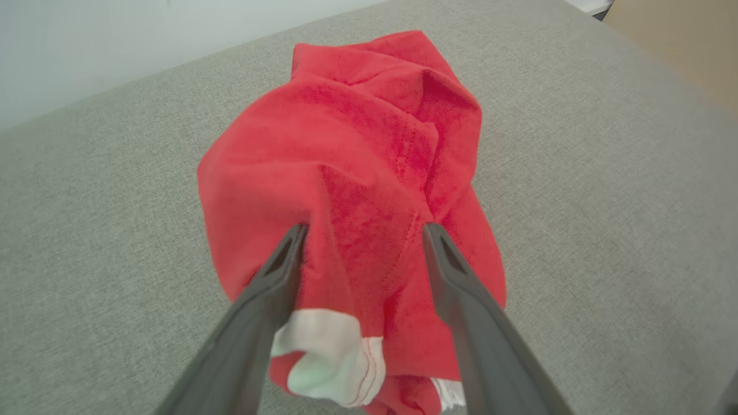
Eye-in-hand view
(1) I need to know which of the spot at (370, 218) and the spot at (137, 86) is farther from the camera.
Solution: spot at (137, 86)
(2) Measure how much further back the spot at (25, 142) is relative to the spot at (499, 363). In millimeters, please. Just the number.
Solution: 163
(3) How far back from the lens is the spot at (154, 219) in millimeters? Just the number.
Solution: 190
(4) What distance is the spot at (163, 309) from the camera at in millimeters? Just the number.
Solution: 162
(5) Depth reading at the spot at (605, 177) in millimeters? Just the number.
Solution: 251
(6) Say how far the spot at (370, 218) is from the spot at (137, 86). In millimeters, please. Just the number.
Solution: 279
